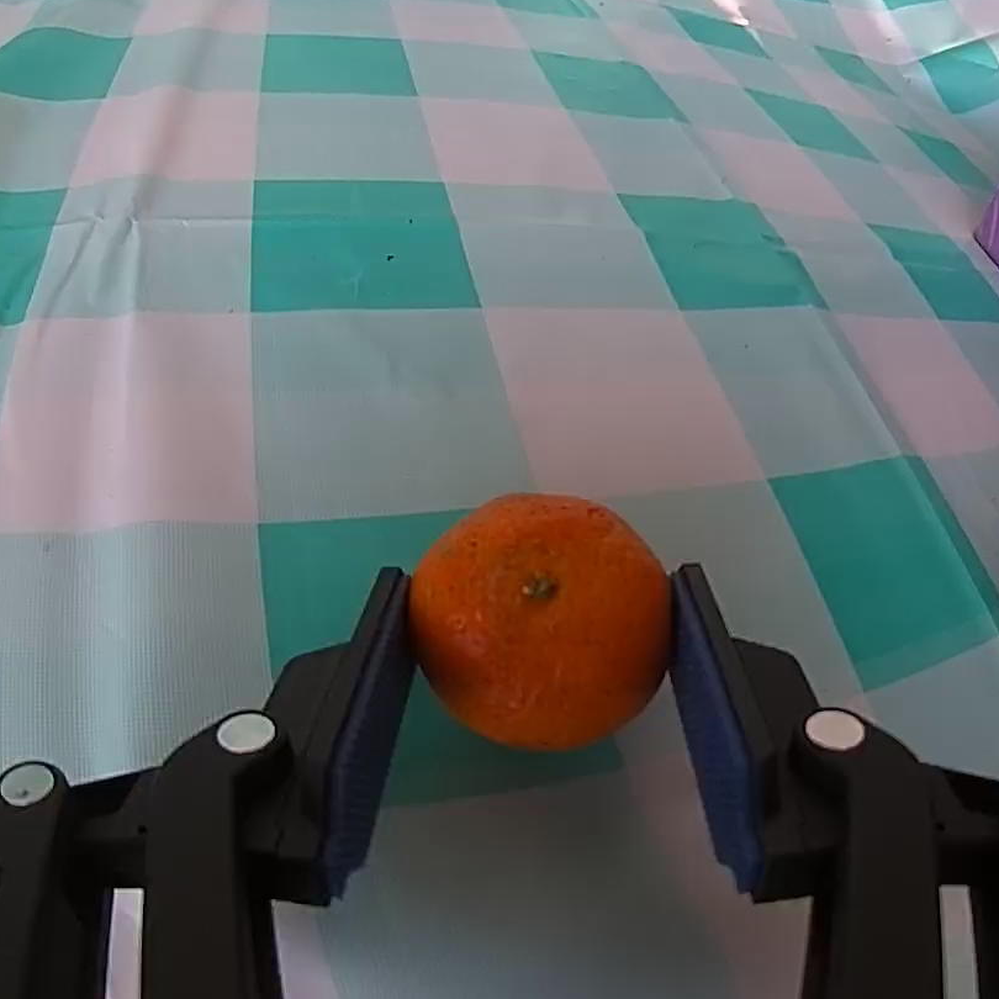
required jaw opening for the orange at pixel 544,602 (inches) ... 1.5
proximity winner the orange at pixel 544,602 vs the green-and-white checked cloth at pixel 132,157 ... orange
true distance the orange at pixel 544,602 to the green-and-white checked cloth at pixel 132,157 (inches) ... 7.2
